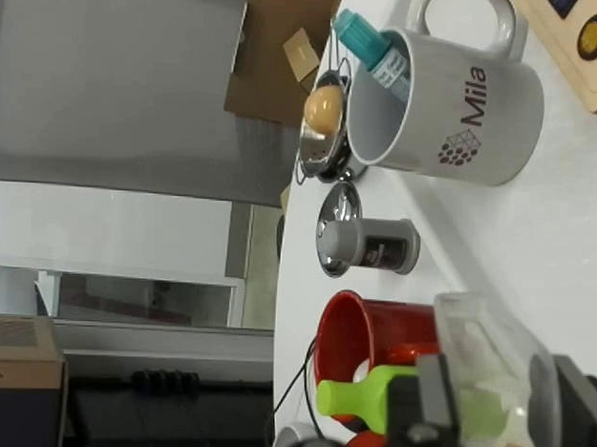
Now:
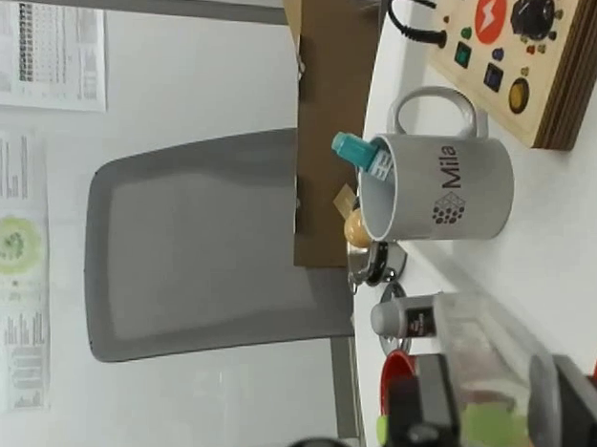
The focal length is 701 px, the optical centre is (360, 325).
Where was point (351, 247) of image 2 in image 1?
[307, 129]
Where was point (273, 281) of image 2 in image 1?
[199, 122]
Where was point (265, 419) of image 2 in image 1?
[154, 246]
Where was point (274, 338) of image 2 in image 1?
[189, 191]
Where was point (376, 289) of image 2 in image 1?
[326, 186]
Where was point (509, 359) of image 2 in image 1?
moved
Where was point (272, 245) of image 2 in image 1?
[205, 79]
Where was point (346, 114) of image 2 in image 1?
out of view
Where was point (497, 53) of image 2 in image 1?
out of view
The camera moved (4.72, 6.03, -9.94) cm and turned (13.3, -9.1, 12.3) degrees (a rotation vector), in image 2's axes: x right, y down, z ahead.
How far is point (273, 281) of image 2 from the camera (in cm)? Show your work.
In image 1: (199, 122)
Lens distortion: small
With the camera's turn undone = (199, 122) rotated by (-13.3, 9.1, -12.3) degrees = (296, 317)
Shift in y = 317 - 281 = 36 px
Pixels from centre = 317 - 325 = -8 px
Depth = (focal length · move down - pixels from centre · move ahead) / shift = (701 · 6.03 - (-8) · (-9.94)) / 36 = (4227.03 - 79.52) / 36 = 4147.51 / 36 = 115.2 cm
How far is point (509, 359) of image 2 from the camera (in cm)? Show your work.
In image 1: it moved, so can't triangulate
Depth ≈ 16.9 cm
